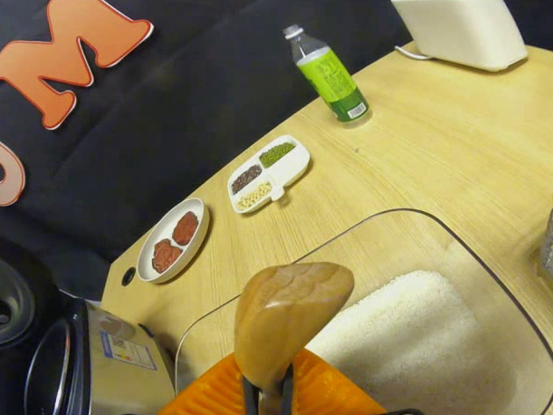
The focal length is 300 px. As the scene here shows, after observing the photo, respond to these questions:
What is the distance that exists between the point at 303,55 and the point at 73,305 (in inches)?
18.59

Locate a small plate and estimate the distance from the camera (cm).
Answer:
(173, 239), 55.2 cm

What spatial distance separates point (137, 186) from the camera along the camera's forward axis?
0.69 metres

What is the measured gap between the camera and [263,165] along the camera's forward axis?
1.739 ft

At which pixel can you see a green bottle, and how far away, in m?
(331,76), 0.385 m

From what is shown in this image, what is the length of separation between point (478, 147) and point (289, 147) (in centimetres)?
32.4

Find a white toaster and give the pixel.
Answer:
(458,26)

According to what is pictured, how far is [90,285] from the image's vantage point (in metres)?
0.87

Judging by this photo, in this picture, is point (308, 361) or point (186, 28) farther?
point (186, 28)

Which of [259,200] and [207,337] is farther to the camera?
[259,200]

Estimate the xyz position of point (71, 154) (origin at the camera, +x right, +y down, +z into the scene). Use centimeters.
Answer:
(-50.7, -15.6, 59.2)

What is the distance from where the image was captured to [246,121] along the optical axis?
659 mm

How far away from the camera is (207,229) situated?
1.660 feet

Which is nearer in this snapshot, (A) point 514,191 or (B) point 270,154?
(A) point 514,191

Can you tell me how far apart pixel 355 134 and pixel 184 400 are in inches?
17.82

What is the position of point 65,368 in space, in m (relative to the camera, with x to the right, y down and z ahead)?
(-0.177, 0.153, 0.163)

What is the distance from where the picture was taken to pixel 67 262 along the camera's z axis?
788mm

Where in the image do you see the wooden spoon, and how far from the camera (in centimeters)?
(286, 316), 8.6 centimeters

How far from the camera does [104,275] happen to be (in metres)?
0.86

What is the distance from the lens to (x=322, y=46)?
14.40 inches

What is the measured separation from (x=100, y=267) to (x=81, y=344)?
2.524ft

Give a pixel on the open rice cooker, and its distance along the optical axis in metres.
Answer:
(82, 375), 0.161 metres

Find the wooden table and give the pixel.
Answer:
(481,149)
